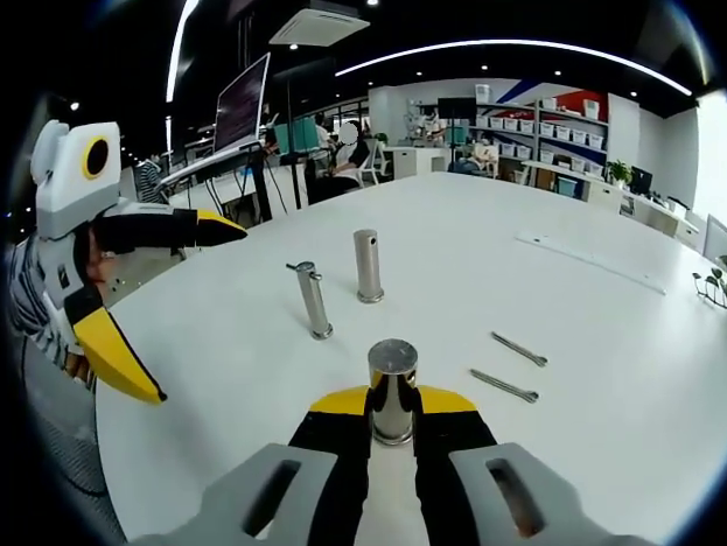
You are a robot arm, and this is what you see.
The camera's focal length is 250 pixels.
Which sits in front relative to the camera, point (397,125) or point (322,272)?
point (322,272)
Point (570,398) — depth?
10.7 cm
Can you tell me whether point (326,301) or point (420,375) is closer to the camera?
point (420,375)
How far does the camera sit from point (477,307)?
20.5 cm
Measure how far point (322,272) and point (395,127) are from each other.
599.1 cm
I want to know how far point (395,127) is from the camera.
512.1 cm
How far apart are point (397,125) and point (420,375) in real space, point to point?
616.5 cm
